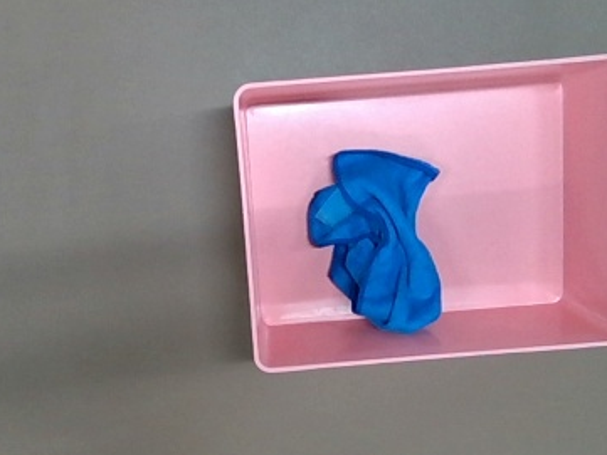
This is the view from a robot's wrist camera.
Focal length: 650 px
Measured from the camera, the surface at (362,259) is 24.2in away.
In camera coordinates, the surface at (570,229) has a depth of 25.6in.
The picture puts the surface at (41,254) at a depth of 24.1in.
